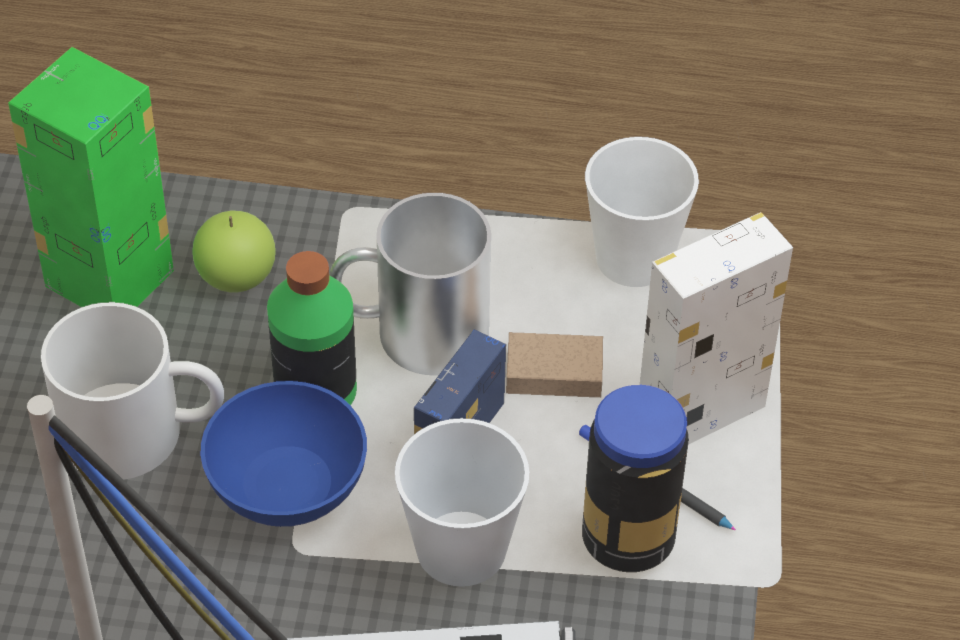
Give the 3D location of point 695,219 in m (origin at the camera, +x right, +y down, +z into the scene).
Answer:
(0.257, -0.120, 2.805)

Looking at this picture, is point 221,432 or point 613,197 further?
point 613,197

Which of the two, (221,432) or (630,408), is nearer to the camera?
(630,408)

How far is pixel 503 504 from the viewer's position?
1653 mm

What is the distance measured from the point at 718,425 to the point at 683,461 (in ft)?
0.524

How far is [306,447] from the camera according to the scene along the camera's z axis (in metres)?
1.716

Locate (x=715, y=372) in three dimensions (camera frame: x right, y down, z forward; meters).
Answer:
(0.168, 0.037, 1.675)

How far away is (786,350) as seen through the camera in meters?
2.678

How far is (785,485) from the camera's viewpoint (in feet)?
8.393

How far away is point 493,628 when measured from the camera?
1584 millimetres

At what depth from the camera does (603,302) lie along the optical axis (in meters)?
1.815

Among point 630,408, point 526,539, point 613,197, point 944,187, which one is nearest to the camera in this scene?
point 630,408

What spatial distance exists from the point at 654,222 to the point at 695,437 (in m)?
0.163

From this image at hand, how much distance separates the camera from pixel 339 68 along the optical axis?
9.715 feet

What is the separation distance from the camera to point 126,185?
5.610 feet

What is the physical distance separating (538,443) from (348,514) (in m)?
0.152

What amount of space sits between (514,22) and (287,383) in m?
1.398
